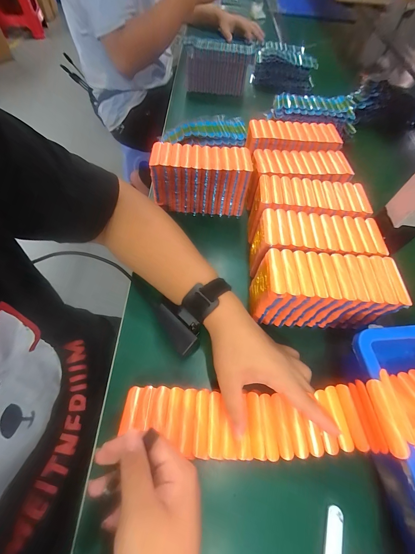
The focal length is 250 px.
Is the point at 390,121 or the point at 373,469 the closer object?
the point at 373,469

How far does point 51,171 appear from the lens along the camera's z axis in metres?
0.276

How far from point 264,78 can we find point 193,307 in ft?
2.535

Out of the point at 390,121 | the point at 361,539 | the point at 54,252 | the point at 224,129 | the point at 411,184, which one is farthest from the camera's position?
the point at 390,121

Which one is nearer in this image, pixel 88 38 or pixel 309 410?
pixel 309 410

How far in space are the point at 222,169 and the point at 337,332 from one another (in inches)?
11.43

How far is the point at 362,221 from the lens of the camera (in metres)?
0.346

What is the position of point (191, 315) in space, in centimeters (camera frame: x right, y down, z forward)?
(-2.0, 4.8, 31.2)

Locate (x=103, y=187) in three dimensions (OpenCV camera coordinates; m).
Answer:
(-0.133, -0.114, 0.322)

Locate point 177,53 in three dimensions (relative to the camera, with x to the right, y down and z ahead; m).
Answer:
(-0.107, -0.803, 0.900)

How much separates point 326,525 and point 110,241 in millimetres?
420

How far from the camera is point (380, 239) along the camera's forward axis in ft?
1.126

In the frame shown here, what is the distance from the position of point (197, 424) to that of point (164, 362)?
0.093 metres

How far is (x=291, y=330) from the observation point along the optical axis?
0.396 m

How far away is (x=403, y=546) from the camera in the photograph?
0.236m

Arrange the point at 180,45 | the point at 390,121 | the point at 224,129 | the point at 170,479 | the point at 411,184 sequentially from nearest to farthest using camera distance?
the point at 170,479
the point at 411,184
the point at 224,129
the point at 390,121
the point at 180,45

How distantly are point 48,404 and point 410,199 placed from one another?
0.538 m

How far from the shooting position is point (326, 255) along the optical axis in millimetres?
307

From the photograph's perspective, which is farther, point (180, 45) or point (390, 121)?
point (180, 45)

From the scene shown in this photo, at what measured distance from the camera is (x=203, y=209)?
17.71 inches

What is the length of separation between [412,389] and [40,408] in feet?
1.506

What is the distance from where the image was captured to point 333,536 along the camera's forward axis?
0.246m

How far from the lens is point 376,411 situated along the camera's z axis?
24.0 cm
